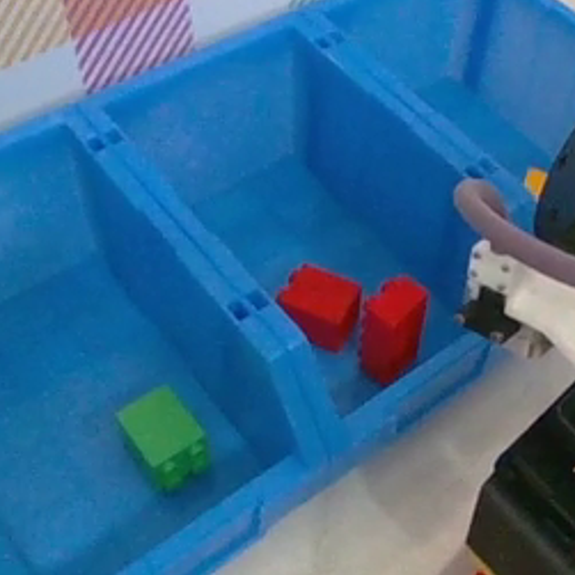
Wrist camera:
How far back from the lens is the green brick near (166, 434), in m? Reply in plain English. In camera coordinates, the green brick near (166, 434) has a depth of 0.465 m.
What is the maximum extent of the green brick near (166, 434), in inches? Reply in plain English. The overall length of the green brick near (166, 434) works out to 2.1 in.
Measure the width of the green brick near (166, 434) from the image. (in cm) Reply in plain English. In reality, the green brick near (166, 434) is 3.6 cm wide.
